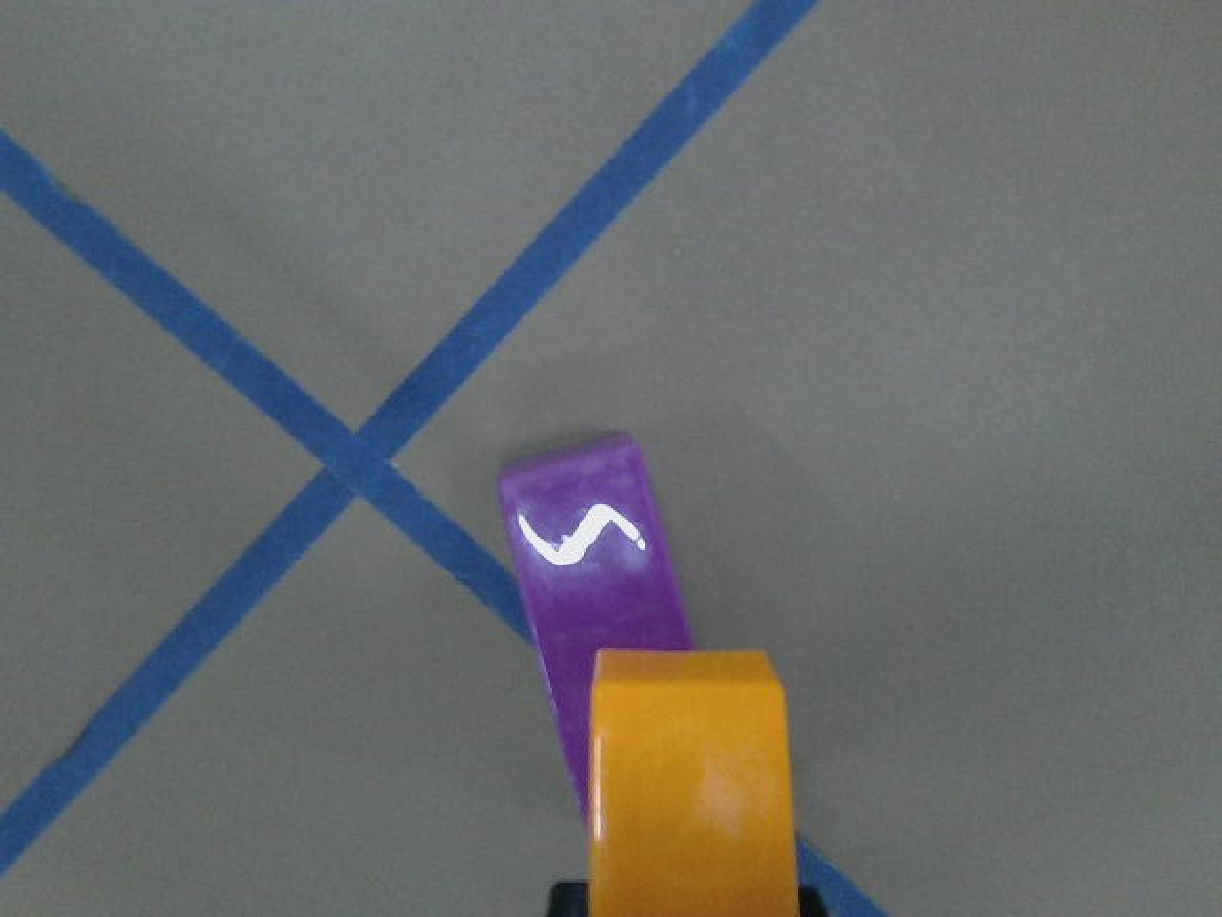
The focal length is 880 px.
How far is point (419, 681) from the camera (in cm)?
20.8
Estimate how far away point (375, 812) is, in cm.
21.2
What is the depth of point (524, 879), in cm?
21.7
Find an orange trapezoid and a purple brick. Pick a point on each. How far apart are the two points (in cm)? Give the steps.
Orange trapezoid: at (690, 778), depth ≈ 13.8 cm
Purple brick: at (590, 558), depth ≈ 18.0 cm
Offset in the image plane ≈ 3.4 cm
Depth offset = 18.0 - 13.8 = 4.2 cm
Total distance = √(offset in the image plane² + depth offset²) = √(3.4² + 4.2²) = 5.4 cm
